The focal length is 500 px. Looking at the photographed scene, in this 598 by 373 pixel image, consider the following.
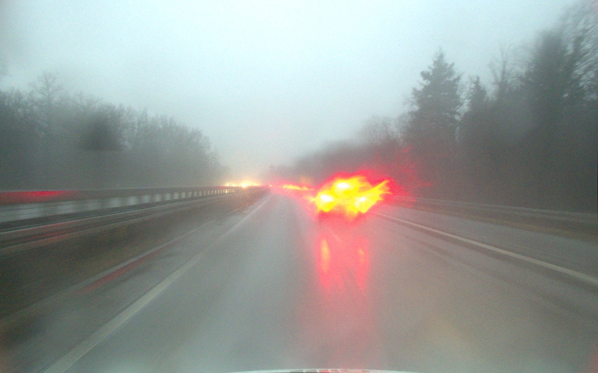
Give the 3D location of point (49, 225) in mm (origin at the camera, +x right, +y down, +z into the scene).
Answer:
(-4422, 700, 8732)

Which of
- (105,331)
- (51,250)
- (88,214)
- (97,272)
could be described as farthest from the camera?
(88,214)

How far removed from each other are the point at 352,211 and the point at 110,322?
12929mm

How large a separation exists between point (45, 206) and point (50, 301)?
9.51 feet

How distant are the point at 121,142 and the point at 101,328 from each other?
6.45 metres

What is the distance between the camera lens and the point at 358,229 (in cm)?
1798

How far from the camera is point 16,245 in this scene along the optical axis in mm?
6907

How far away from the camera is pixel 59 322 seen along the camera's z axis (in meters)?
6.10

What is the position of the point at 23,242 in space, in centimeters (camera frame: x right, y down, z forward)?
(-396, 80, 709)

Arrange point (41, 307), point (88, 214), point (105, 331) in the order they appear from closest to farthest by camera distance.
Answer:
point (105, 331) < point (41, 307) < point (88, 214)

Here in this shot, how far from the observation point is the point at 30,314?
5561 millimetres

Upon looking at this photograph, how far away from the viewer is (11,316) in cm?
539

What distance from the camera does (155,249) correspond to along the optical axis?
11.4 meters

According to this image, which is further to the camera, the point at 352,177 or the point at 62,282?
the point at 352,177

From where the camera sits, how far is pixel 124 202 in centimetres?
1270

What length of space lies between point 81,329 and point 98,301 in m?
1.64

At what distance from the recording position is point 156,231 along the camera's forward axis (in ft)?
41.8

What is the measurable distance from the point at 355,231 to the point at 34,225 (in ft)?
37.3

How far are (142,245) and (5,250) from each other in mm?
4805

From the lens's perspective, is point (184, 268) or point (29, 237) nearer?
point (29, 237)

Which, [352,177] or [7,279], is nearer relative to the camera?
[7,279]

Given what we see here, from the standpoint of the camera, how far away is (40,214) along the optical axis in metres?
8.86

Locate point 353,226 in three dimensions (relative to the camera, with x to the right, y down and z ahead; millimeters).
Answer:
(1747, 1445, 17881)
